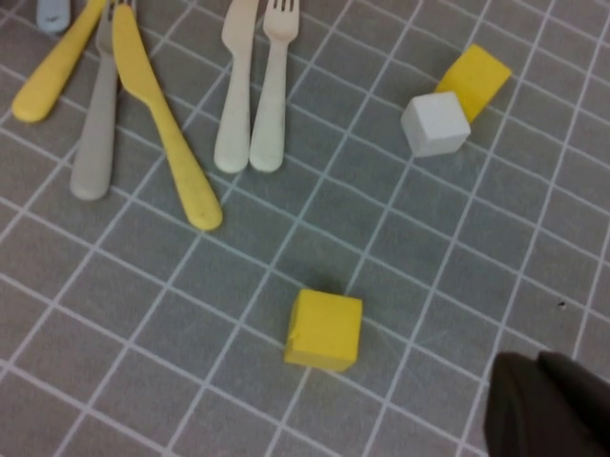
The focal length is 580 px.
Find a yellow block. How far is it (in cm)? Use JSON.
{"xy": [324, 329], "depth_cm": 31.5}
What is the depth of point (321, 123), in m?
0.41
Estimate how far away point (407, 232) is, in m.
0.39
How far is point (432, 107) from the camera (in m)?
0.40
